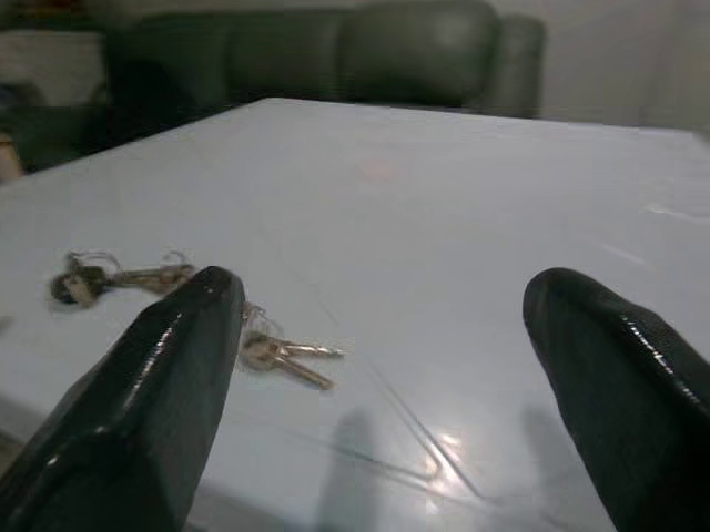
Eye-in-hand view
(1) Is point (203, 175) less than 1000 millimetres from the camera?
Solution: Yes
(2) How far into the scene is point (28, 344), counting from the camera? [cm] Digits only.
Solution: 23.8
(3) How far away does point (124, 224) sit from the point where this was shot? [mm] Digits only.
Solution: 369
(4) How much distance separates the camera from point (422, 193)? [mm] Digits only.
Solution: 432
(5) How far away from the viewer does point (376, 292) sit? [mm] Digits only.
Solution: 275
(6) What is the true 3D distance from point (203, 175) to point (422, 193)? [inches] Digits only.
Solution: 9.2
